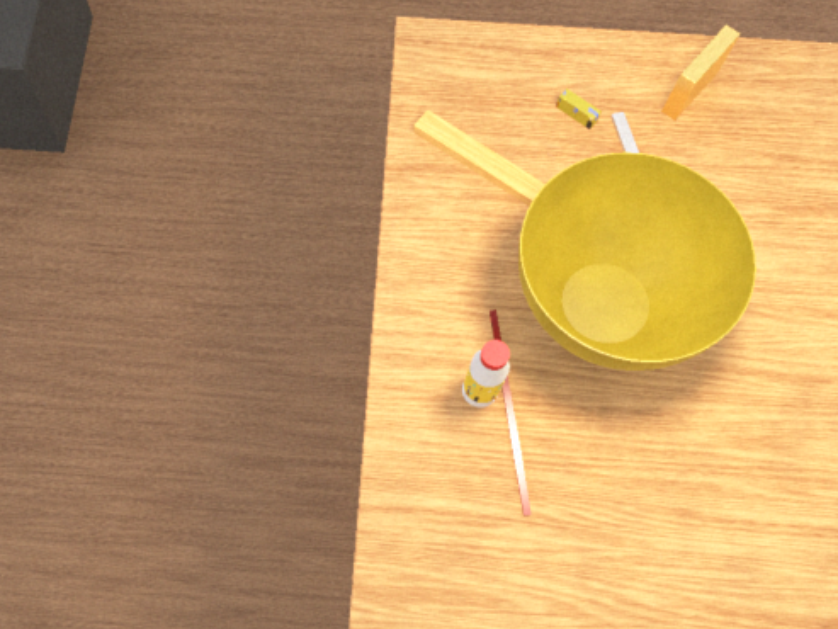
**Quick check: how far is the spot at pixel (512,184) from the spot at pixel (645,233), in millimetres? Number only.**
174

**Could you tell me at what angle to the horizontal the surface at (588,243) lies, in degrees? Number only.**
45

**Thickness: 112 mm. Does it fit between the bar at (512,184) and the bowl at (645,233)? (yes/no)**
No

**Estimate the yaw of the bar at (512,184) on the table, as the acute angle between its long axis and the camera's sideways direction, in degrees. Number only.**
36

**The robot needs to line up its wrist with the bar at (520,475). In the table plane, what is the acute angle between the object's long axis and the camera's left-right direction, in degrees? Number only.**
82

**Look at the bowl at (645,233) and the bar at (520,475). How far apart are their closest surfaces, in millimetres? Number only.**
55

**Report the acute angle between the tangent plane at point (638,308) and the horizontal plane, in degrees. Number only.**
0

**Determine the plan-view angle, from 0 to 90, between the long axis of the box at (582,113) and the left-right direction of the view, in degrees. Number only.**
39

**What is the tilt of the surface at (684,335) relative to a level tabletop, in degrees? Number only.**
54

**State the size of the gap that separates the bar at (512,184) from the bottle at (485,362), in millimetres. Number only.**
235

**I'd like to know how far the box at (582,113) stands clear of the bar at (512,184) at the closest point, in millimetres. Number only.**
113

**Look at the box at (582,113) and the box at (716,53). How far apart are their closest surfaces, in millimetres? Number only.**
87

